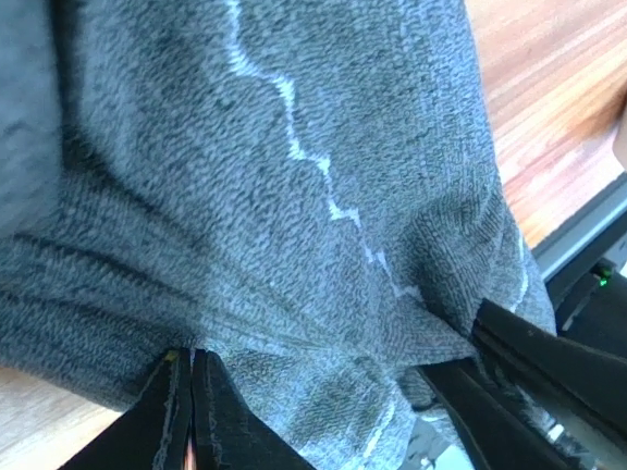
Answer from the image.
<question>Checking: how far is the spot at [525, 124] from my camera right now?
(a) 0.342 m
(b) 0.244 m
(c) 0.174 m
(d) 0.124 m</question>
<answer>(b) 0.244 m</answer>
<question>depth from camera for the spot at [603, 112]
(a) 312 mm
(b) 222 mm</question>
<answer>(a) 312 mm</answer>
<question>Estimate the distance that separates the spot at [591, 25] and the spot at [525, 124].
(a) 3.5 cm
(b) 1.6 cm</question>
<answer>(a) 3.5 cm</answer>
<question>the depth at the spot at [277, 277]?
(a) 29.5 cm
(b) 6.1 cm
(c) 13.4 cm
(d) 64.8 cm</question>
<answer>(c) 13.4 cm</answer>
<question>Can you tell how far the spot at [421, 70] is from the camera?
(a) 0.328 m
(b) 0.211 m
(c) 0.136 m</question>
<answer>(c) 0.136 m</answer>
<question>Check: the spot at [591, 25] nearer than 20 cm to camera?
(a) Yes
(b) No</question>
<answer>(b) No</answer>
